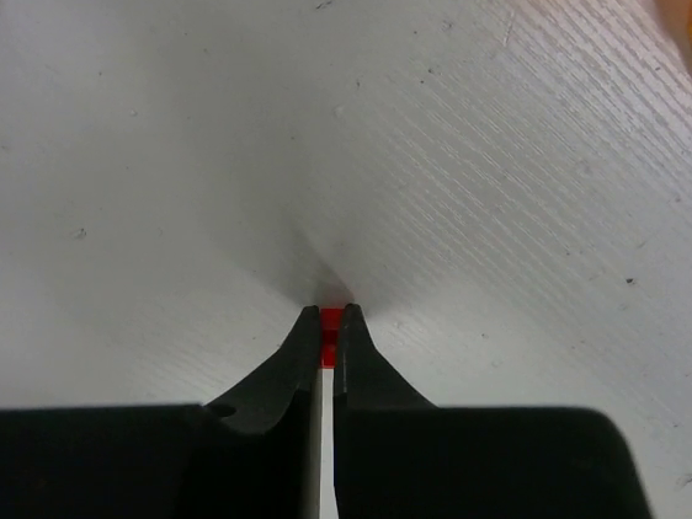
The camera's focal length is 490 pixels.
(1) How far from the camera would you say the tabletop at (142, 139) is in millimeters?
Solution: 132mm
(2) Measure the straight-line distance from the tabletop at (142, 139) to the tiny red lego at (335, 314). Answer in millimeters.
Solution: 72mm
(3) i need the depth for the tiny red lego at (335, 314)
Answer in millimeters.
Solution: 141mm
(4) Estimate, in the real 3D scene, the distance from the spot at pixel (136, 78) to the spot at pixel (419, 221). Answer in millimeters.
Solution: 83mm
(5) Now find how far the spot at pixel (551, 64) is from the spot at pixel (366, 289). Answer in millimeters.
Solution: 77mm
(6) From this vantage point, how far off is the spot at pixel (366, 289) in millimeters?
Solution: 146mm
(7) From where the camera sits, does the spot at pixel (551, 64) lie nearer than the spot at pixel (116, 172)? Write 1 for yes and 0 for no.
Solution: 1
